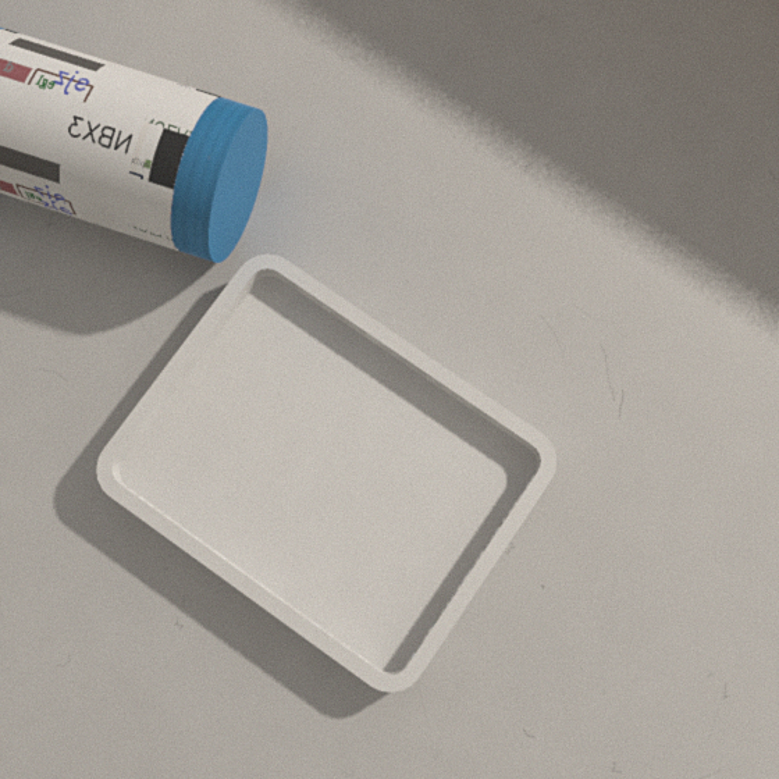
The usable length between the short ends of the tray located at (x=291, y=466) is 14 centimeters.
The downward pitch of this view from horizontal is 80 deg.
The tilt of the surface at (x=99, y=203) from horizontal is 64 deg.
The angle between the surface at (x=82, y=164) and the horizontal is 37 deg.
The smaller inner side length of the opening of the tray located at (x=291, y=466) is 10 centimeters.
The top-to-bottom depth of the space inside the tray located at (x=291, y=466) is 1 centimeter.
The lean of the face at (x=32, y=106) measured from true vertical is 81 deg.
